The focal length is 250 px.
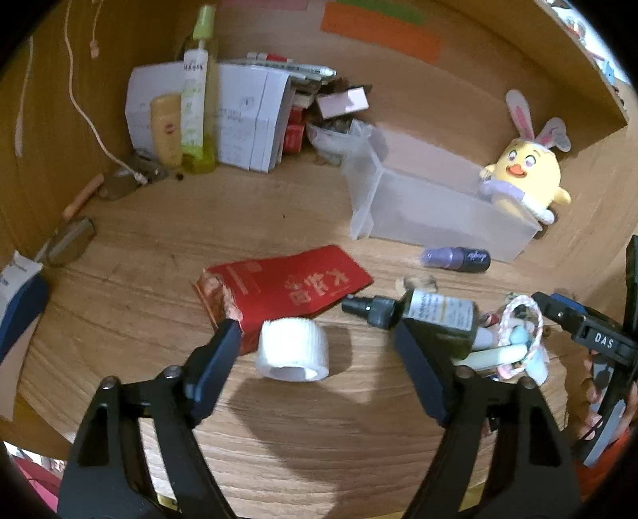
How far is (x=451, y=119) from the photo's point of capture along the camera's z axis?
372mm

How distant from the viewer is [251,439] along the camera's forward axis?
0.106 meters

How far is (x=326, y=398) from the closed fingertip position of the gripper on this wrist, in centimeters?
5.0

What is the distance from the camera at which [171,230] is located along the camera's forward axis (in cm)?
20.1

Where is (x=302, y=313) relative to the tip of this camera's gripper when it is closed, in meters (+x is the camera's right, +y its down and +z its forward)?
(-0.011, 0.001, 0.029)

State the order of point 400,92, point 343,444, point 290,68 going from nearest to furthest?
point 343,444 → point 290,68 → point 400,92

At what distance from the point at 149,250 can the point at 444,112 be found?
0.510 meters

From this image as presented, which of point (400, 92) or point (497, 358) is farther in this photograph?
point (400, 92)

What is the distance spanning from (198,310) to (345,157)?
0.282 meters

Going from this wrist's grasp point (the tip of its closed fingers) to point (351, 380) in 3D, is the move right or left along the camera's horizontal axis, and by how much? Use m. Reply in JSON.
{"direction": "right", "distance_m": 0.021}

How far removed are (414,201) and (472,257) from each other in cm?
9.2

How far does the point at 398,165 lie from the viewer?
13.45 inches

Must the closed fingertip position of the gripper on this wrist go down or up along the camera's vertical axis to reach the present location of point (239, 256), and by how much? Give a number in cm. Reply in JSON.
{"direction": "up", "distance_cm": 3.7}

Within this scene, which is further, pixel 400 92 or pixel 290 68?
pixel 400 92

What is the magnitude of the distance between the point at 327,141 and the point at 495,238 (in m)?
0.266

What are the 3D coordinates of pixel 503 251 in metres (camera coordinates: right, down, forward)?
(0.247, -0.010, 0.262)

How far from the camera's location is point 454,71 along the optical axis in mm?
300

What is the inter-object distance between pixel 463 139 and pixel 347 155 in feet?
0.933

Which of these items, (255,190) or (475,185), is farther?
(475,185)

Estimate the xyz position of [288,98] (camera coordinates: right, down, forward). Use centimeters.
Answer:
(-3.8, -19.8, 25.6)

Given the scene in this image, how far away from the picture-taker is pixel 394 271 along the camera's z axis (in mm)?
221

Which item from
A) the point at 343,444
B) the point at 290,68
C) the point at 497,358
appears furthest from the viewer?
the point at 290,68

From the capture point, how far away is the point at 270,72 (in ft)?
0.691

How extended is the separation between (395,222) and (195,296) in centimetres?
19.0

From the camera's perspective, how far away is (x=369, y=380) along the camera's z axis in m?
0.144

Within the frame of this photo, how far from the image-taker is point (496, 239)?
9.72 inches

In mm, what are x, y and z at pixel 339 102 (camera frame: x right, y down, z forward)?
(29, -229, 308)
